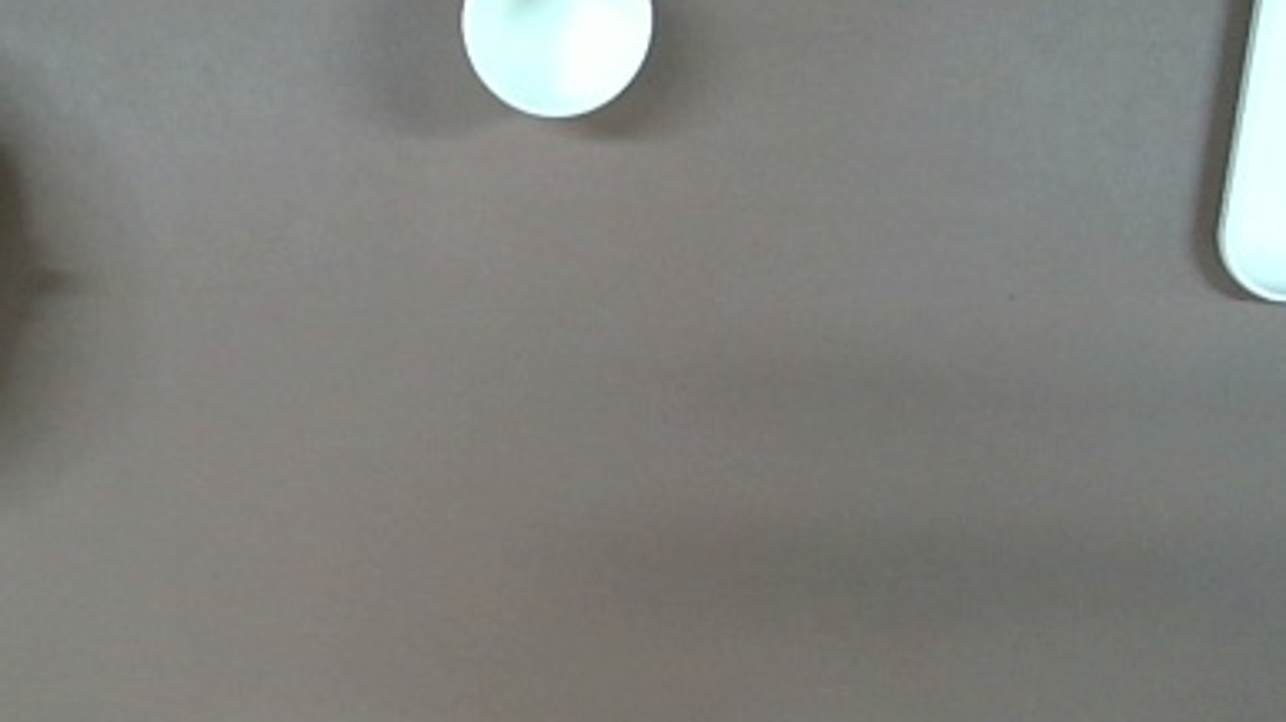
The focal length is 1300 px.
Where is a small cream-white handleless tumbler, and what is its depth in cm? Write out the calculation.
Pixel: (556, 5)
Opposite edges: (462, 20), (653, 20)
Span in the image = 653 - 462 = 191 px
Real span ≈ 7.8 cm
Distance from the camera = focal length × real span / span in the image = 1300 × 7.8 / 191 = 53.1 cm
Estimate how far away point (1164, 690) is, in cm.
64.8
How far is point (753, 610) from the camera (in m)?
0.65
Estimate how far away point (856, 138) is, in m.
0.61
